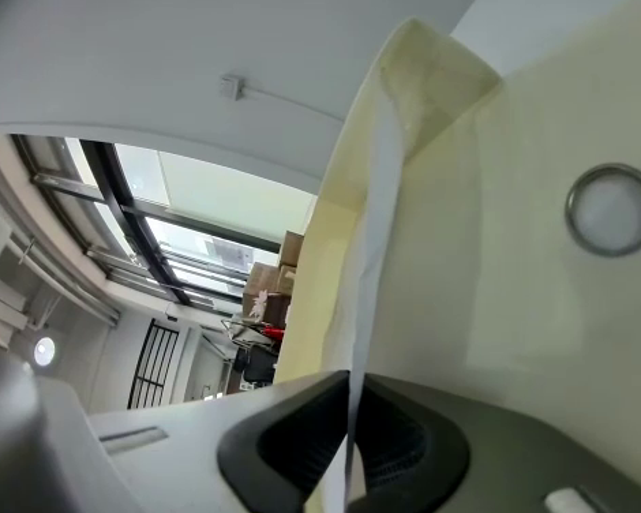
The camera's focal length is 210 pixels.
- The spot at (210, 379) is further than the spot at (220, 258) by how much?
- 281 centimetres
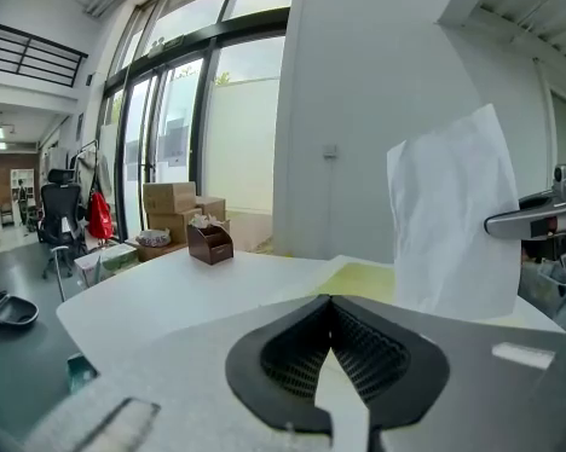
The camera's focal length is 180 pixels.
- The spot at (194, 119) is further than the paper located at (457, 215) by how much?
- 151 centimetres
